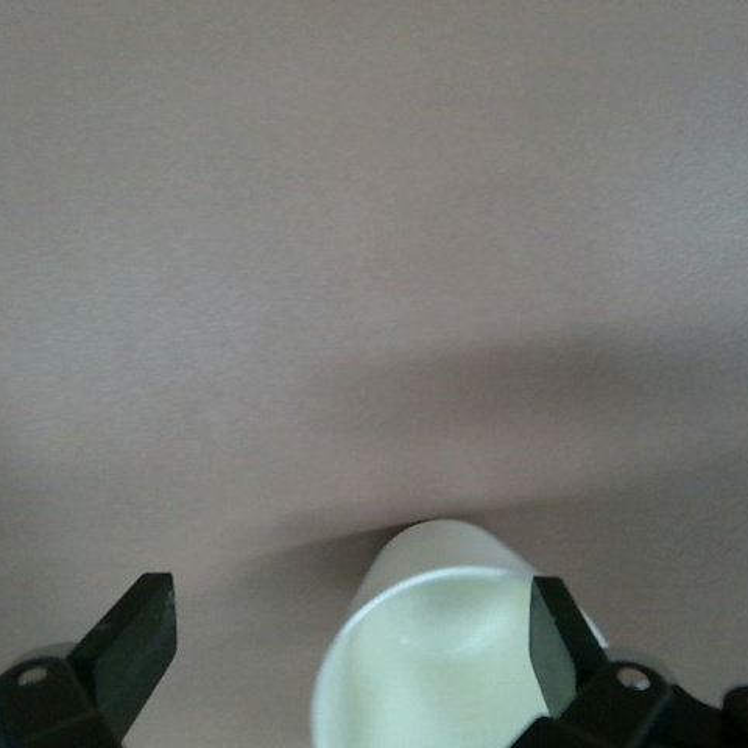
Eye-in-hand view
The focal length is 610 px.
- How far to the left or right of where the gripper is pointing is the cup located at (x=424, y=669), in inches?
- Right: 0.9in
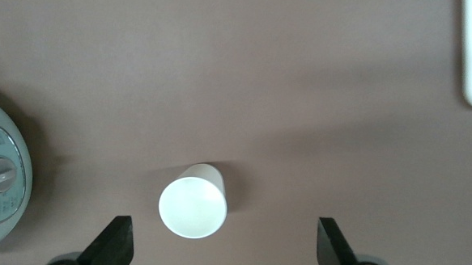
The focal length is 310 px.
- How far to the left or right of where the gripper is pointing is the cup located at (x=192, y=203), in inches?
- Left: 2.0in
